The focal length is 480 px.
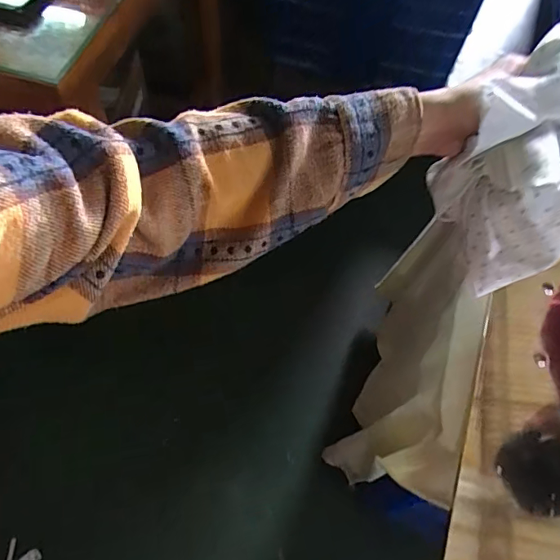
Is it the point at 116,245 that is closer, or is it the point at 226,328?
the point at 116,245

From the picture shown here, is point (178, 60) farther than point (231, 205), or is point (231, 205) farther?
point (178, 60)

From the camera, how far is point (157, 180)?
30.8cm

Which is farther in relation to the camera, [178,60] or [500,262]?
[178,60]

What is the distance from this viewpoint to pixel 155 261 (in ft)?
1.084

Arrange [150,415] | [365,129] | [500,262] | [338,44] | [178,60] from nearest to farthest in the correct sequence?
[365,129] → [500,262] → [150,415] → [338,44] → [178,60]

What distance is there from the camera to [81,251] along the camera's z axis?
0.267 metres

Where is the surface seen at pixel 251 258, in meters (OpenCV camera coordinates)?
(-0.021, -0.017, 0.358)

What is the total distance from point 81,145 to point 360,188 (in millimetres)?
213

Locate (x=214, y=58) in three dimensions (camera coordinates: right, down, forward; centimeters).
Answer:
(-15.8, -53.0, 111.4)

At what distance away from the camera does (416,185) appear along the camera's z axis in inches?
27.25

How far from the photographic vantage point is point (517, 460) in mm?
908

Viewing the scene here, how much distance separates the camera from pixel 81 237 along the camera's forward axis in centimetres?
26.5

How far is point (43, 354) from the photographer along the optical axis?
2.432 ft

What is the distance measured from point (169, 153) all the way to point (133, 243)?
0.065 meters

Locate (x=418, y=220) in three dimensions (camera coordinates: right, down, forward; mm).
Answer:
(212, -93, 735)

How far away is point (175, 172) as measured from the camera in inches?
12.26

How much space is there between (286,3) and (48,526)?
0.974 metres

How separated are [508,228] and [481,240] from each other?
2.2 cm

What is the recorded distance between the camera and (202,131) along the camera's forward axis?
326 mm

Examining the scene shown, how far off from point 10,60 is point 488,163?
46.0 centimetres

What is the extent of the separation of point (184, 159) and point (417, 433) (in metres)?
0.324

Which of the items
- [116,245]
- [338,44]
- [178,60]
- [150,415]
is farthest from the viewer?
[178,60]
